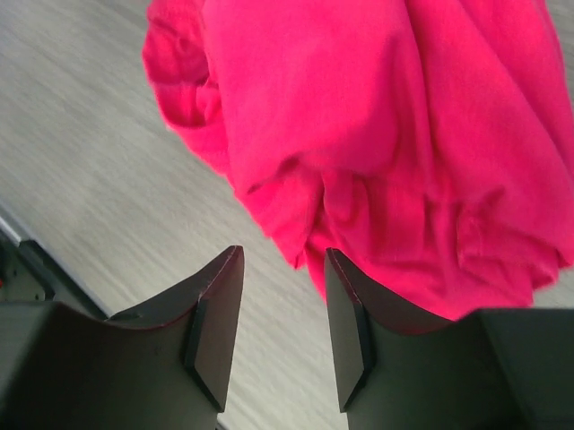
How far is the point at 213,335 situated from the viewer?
9.6 centimetres

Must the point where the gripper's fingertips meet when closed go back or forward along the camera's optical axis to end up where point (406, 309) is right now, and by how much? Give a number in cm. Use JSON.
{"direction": "back", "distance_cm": 6.7}

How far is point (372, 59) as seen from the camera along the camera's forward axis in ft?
0.436

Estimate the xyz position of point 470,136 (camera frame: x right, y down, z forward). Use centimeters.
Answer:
(7.2, -3.1, 13.9)

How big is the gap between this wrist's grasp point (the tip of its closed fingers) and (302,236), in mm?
50

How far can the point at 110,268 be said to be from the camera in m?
0.304

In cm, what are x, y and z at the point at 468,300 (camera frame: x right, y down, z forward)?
(8.9, 4.3, 17.2)

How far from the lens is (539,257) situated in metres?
0.144

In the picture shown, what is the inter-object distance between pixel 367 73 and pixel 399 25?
0.068 ft

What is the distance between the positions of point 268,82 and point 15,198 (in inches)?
13.42

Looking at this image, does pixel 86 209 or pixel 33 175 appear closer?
pixel 86 209

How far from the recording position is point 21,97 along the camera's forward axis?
33.6cm

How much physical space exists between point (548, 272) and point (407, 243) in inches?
2.27

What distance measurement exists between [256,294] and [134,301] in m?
0.121

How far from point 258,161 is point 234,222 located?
9.8 centimetres

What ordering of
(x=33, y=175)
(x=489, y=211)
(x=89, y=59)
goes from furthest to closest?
(x=33, y=175)
(x=89, y=59)
(x=489, y=211)

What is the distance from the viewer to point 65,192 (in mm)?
321

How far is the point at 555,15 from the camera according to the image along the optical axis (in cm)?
15.8

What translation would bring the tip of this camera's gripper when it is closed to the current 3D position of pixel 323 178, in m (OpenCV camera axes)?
(0.019, -0.035, 0.017)

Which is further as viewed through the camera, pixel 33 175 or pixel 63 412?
pixel 33 175

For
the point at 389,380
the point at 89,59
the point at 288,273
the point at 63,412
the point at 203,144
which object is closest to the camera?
the point at 63,412

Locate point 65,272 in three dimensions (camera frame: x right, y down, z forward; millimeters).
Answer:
(-212, 56, 332)

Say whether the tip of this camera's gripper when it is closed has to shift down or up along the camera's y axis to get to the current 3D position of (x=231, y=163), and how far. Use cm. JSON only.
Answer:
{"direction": "up", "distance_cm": 4.2}

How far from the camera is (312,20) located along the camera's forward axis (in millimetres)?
144

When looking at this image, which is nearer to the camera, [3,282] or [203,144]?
[203,144]

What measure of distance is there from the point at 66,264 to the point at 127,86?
0.180 metres

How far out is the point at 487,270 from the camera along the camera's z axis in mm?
158
